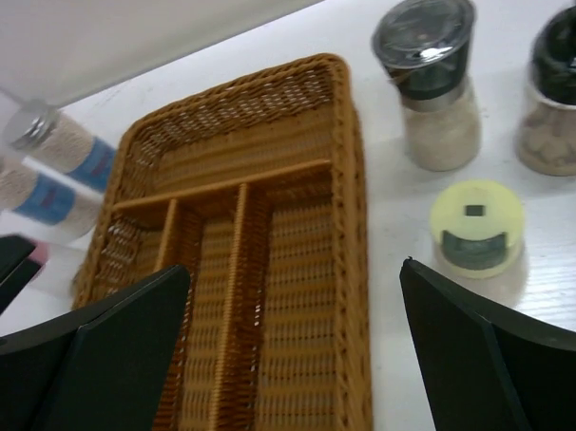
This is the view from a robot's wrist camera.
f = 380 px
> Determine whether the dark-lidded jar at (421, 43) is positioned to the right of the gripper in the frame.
yes
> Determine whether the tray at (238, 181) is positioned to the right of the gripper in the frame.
no
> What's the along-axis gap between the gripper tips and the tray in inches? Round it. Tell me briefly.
Still 7 inches.
